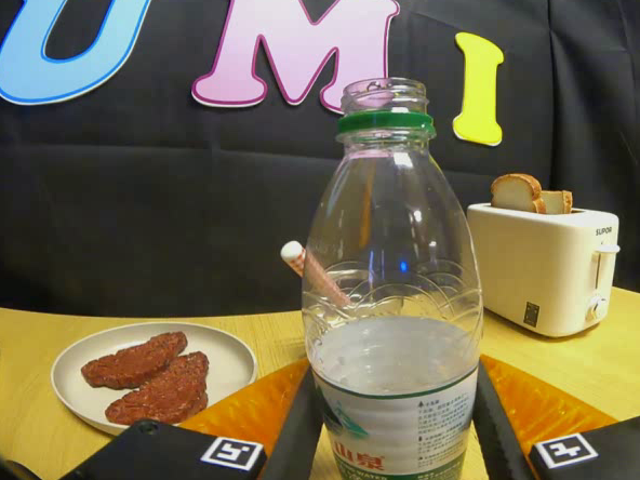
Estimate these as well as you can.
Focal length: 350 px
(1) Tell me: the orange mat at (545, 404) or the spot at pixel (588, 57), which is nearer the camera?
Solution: The orange mat at (545, 404).
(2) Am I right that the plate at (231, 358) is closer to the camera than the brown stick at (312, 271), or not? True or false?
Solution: False.
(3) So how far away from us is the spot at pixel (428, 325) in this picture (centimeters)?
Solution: Approx. 9.6cm.
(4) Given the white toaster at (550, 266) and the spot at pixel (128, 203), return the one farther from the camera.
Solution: The spot at pixel (128, 203).
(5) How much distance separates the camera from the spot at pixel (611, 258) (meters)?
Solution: Approx. 0.307m.
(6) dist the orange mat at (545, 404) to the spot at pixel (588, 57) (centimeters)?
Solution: Approx. 110.7cm.
